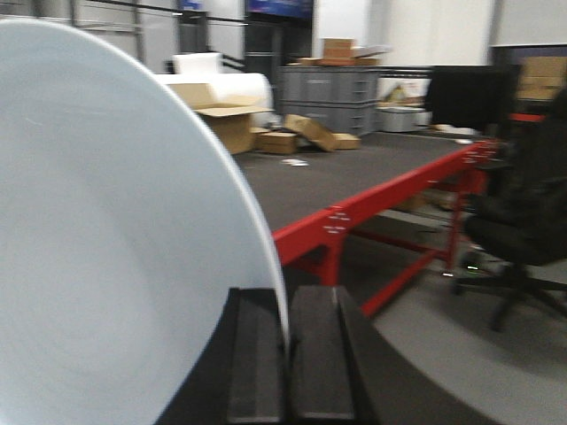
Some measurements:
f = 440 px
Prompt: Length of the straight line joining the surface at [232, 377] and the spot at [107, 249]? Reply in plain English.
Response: I get 3.6 inches.

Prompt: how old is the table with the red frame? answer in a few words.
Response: can't tell from the photo

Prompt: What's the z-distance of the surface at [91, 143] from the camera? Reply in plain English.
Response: 5.9 inches, roughly.

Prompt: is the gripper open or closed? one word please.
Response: closed

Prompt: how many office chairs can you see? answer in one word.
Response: one

